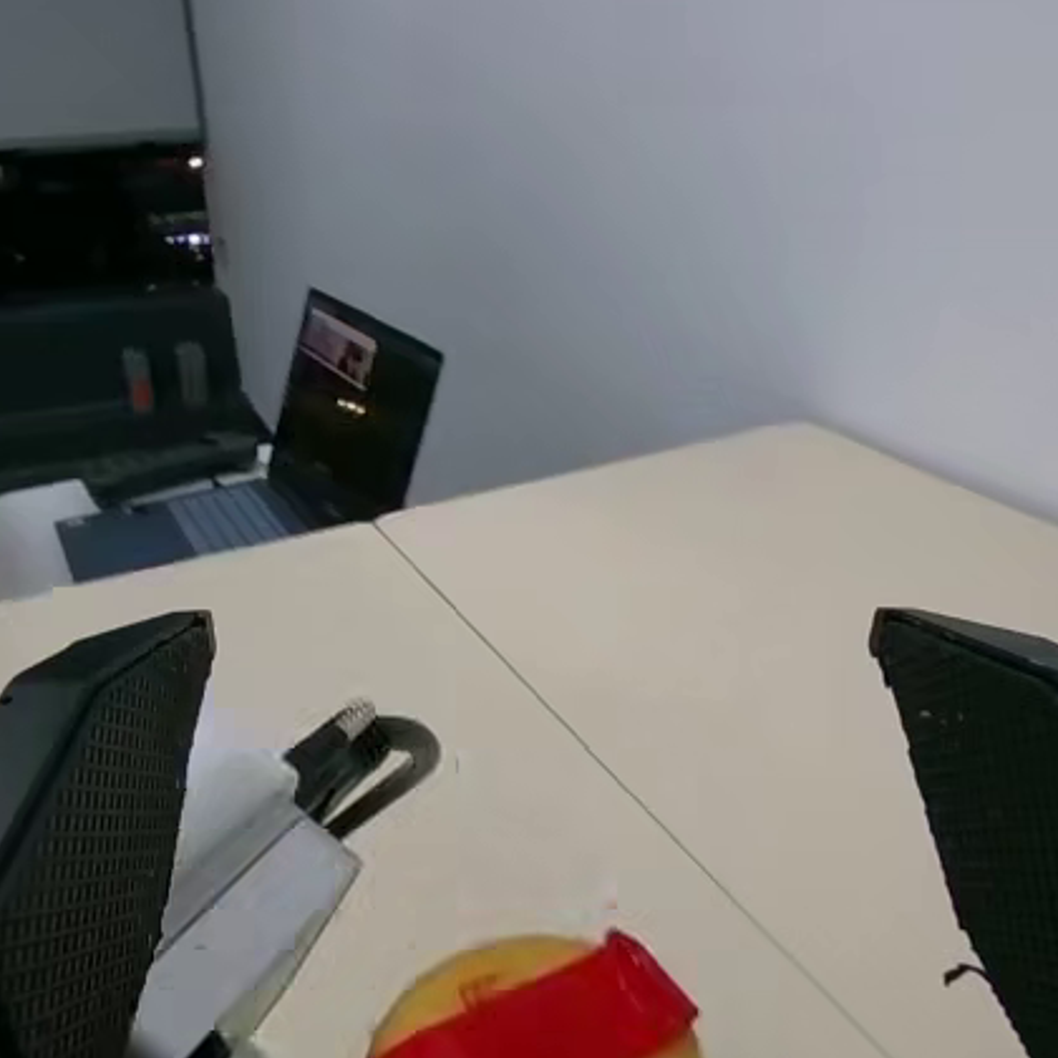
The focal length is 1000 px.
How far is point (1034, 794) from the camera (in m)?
0.076
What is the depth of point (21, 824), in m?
0.063
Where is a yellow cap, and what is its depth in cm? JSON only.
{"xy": [535, 1054], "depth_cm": 12.2}
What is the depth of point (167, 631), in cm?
9.4
